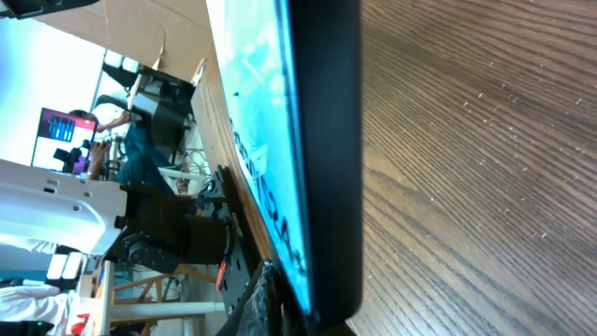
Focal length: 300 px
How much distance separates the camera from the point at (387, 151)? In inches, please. 10.4 in
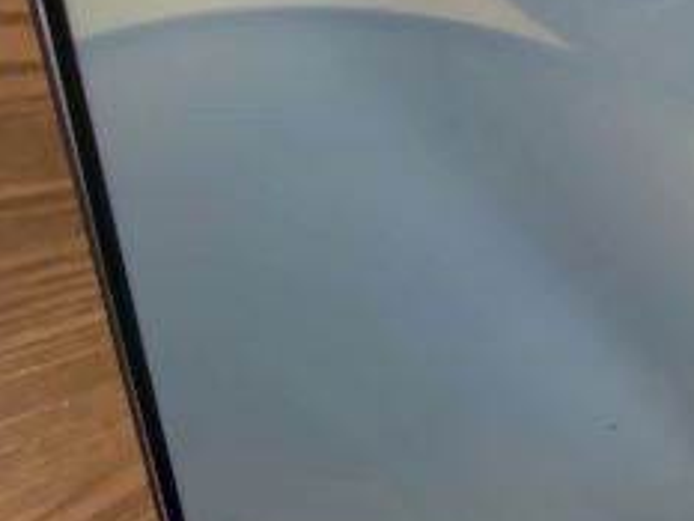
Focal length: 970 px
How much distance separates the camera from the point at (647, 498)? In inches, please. 3.0 in
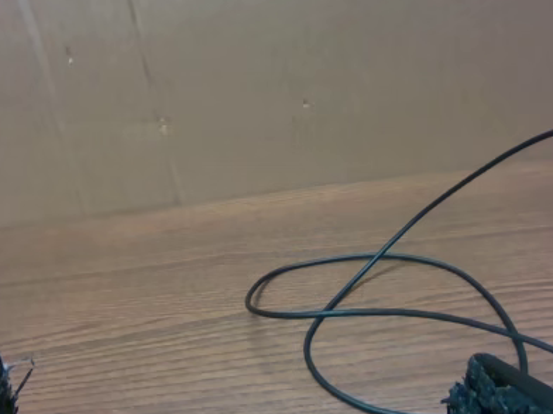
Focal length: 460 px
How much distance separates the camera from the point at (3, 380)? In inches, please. 3.4 in
